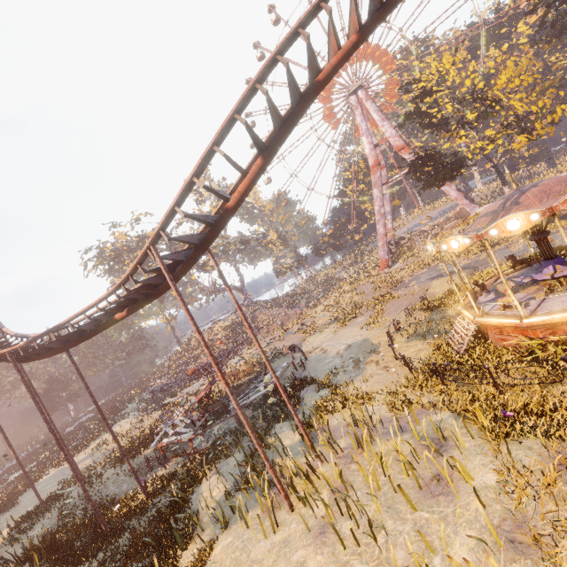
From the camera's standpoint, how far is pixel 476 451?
7301 millimetres

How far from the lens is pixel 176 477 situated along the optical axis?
51.2 ft

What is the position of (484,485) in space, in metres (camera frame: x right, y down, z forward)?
(4.47, 4.51, 6.31)

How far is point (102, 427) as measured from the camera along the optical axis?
1270 inches

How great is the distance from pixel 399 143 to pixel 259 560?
47.3m

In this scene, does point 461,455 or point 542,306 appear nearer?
point 461,455

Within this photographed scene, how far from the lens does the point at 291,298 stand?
2391 inches

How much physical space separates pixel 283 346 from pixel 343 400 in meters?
16.5

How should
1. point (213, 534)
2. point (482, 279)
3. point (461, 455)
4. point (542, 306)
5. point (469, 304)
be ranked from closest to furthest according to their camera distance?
point (461, 455)
point (213, 534)
point (542, 306)
point (469, 304)
point (482, 279)

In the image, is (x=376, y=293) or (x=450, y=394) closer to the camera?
(x=450, y=394)

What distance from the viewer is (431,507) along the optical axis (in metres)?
6.63

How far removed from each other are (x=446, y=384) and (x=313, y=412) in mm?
5881

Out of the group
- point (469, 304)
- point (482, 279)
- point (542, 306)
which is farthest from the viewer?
point (482, 279)

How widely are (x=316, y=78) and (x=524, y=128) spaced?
2699 cm

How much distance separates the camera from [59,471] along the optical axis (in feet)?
82.3

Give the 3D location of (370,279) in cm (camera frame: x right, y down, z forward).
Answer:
(1326, -61, 4309)

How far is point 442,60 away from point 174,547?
39098mm

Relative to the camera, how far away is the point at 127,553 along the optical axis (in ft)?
36.5

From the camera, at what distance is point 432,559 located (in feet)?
18.4

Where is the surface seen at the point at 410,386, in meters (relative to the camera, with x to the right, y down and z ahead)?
(5.37, 4.36, 11.98)

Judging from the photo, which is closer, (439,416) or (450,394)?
(439,416)

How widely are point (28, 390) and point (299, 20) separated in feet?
57.0

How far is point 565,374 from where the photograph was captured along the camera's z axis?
930 centimetres
